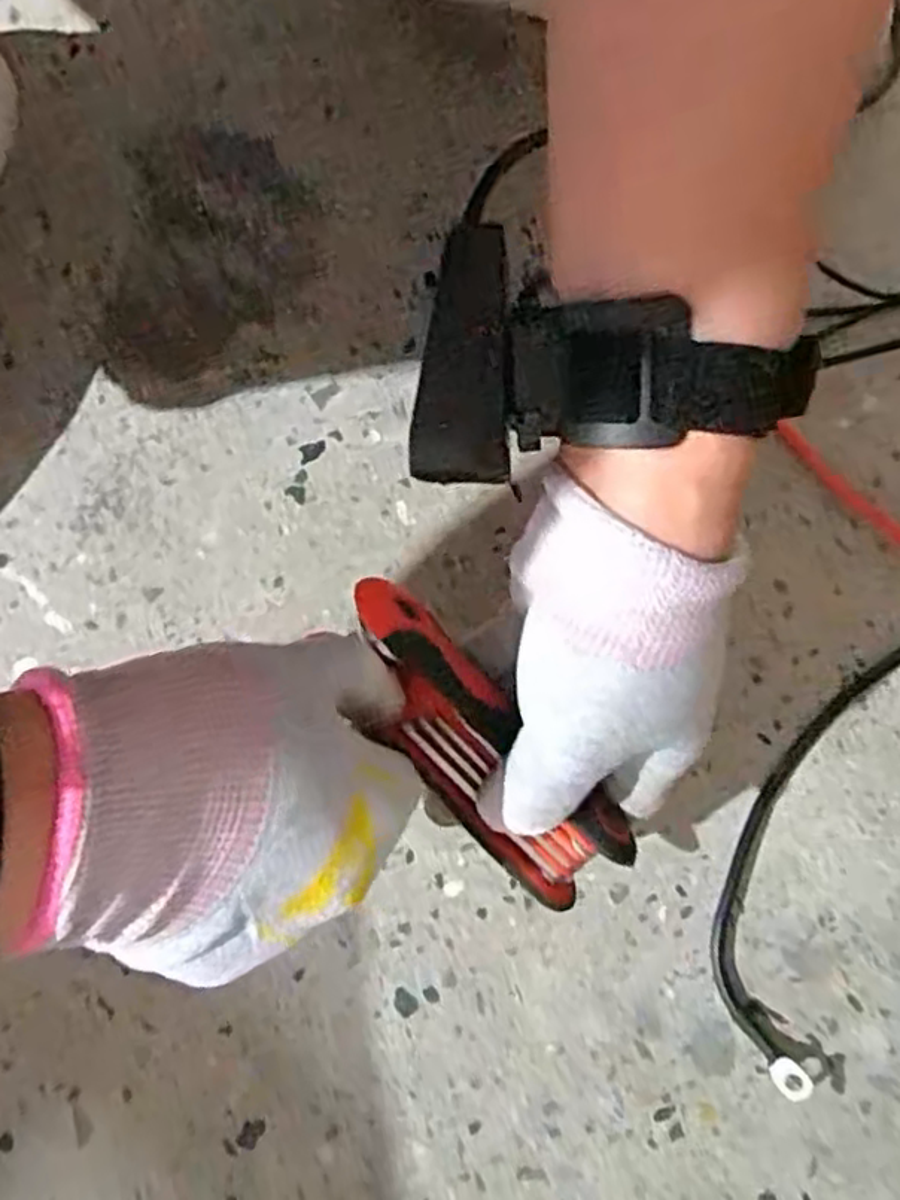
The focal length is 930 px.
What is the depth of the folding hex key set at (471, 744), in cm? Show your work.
Opposite edges: (356, 583), (631, 866)
True size ≈ 12.7 cm
Size in the image = √((631 − 356)² + (866 − 583)²) = 395 px
Depth = focal length × true size ÷ size in the image = 930 × 12.7 ÷ 395 = 29.9 cm
